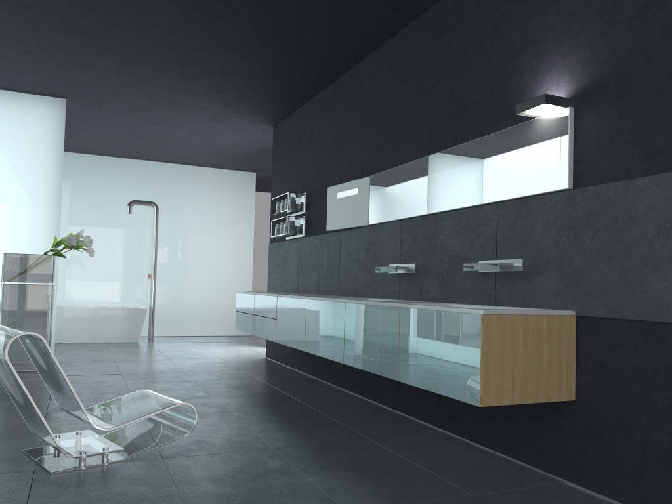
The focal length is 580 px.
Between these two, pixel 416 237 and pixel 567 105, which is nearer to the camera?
pixel 567 105

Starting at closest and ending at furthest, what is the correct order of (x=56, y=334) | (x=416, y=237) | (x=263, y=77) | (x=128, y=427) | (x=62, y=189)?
(x=128, y=427)
(x=416, y=237)
(x=263, y=77)
(x=56, y=334)
(x=62, y=189)

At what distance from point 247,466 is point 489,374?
1677mm

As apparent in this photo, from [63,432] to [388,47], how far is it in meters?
4.73

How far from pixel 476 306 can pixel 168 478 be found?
2466 mm

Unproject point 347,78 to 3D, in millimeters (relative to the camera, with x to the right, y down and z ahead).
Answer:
(138, -2246, 7015)

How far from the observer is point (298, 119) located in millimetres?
8525

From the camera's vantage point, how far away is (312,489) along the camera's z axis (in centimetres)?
342

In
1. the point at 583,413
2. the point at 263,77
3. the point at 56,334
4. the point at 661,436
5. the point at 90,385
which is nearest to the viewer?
the point at 661,436

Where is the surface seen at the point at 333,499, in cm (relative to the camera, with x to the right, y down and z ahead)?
(-1, 132, 326)

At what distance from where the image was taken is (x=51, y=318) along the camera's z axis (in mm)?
7575

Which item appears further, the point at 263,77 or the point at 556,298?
the point at 263,77

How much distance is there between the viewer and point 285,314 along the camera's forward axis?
6457 mm

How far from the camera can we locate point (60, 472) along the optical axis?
3551mm

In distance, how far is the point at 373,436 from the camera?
4683 mm

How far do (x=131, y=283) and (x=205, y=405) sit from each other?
24.2 ft

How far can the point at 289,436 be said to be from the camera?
15.0 feet

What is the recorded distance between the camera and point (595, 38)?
3.63 meters

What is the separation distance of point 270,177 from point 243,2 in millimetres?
8790

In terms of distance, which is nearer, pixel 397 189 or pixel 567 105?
pixel 567 105

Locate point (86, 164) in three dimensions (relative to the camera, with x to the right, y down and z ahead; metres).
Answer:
(-5.15, -2.07, 12.00)

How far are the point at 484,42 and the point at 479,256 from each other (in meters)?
1.71

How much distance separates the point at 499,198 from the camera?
4.33 m
